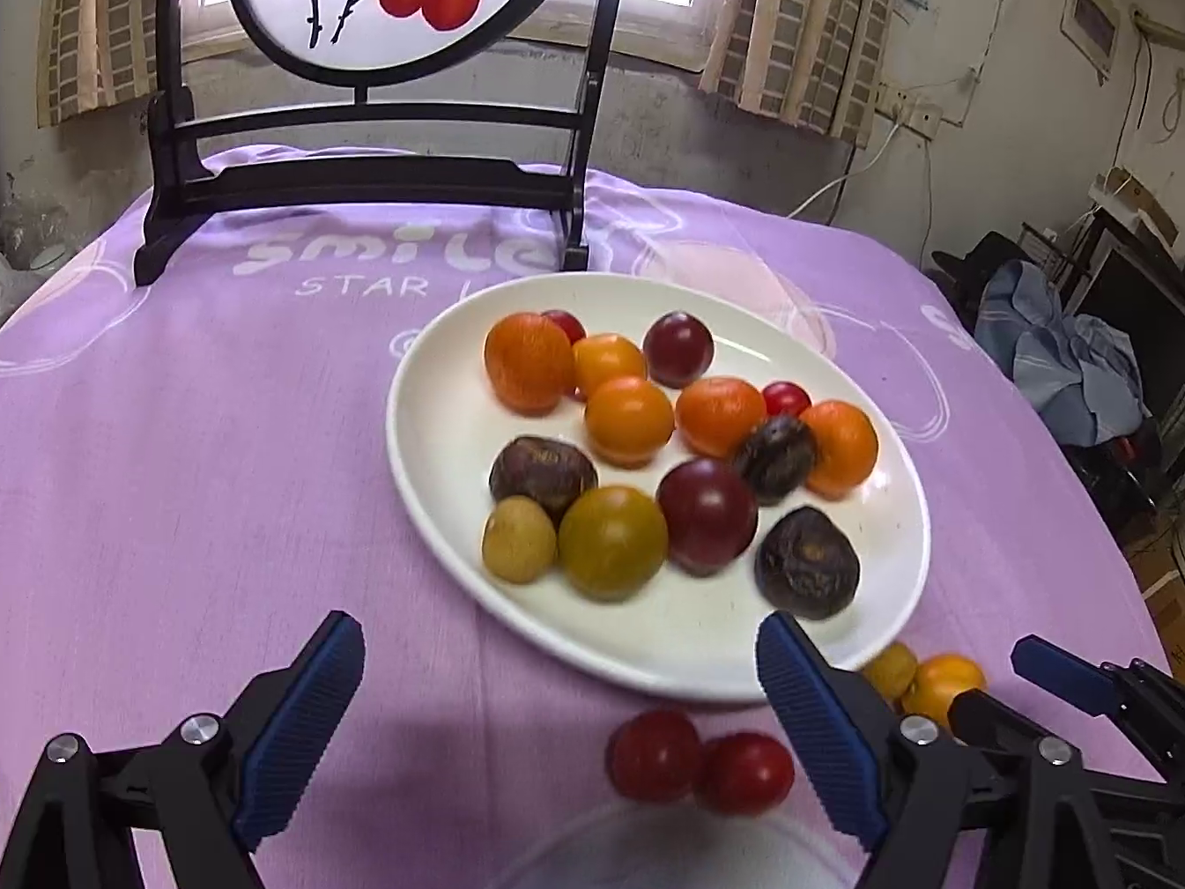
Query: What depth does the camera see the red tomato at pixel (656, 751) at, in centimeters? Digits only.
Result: 14.3
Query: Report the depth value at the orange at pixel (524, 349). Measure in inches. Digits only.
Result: 9.1
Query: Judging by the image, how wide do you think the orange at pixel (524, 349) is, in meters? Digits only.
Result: 0.038
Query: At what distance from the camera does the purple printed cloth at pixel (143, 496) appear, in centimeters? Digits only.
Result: 19.1
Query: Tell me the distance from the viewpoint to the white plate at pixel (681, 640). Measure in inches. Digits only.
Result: 7.3
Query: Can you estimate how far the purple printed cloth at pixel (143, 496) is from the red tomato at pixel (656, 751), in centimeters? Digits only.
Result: 23.2
